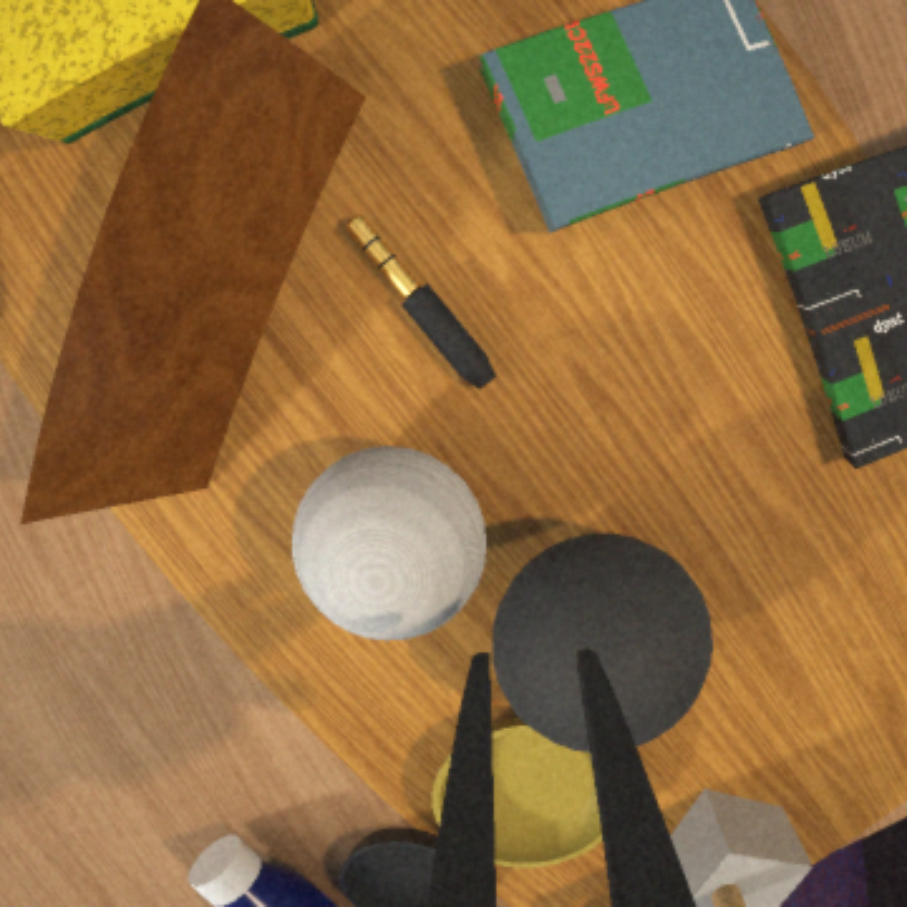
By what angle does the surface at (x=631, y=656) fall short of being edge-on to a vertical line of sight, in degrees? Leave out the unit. 67
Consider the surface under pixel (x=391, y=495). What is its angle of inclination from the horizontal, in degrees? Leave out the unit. 48
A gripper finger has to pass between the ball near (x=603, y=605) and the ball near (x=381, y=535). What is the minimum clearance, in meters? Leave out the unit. 0.01
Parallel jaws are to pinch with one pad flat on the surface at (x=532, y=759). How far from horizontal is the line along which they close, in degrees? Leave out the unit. 90
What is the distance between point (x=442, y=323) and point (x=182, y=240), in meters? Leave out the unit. 0.08
